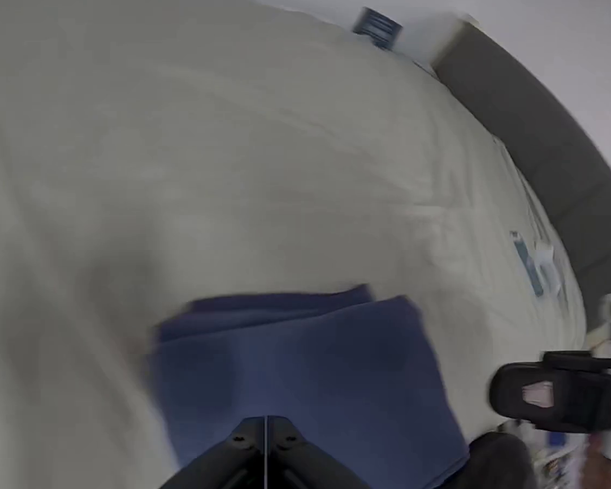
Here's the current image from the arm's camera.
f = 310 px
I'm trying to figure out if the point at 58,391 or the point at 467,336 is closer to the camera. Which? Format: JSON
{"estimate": "point at 58,391"}
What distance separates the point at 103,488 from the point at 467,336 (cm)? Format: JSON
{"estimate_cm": 37.5}
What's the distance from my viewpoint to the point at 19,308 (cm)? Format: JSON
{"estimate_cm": 11.6}
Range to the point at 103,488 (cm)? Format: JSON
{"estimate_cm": 9.9}
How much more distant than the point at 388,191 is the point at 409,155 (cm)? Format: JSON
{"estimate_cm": 8.6}
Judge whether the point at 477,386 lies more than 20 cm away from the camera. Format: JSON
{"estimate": true}
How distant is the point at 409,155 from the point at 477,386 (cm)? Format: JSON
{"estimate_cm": 33.0}
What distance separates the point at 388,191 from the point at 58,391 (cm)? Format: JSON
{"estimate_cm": 36.1}
